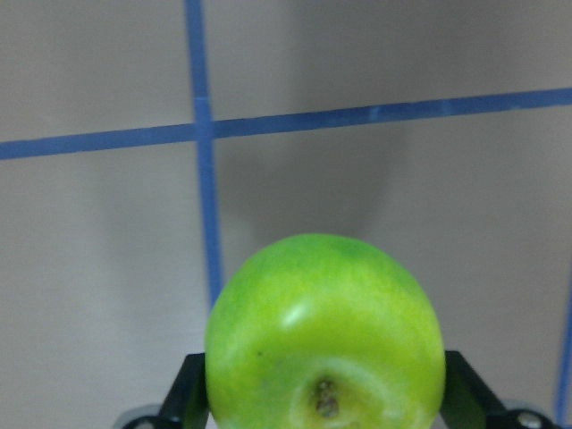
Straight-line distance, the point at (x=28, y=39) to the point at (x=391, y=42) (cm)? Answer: Looks like 20 centimetres.
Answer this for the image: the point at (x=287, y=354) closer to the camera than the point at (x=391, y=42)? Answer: Yes
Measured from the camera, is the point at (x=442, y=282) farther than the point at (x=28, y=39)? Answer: Yes
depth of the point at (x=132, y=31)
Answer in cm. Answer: Approximately 23 centimetres.
